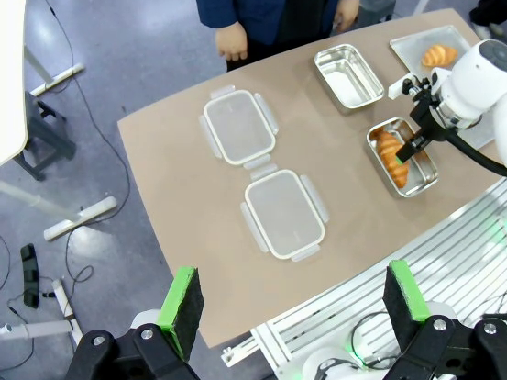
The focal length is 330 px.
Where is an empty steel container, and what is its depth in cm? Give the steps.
Position in the image: (349, 74)
Opposite edges: (330, 48), (367, 105)
Size in pixels = √((367 - 330)² + (105 - 48)²) = 68 px
Real size ≈ 18.2 cm
Distance = focal length · real size / size in pixels = 330 · 18.2 / 68 = 88.3 cm
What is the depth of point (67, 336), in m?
1.35
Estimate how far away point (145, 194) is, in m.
0.72
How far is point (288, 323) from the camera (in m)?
0.80
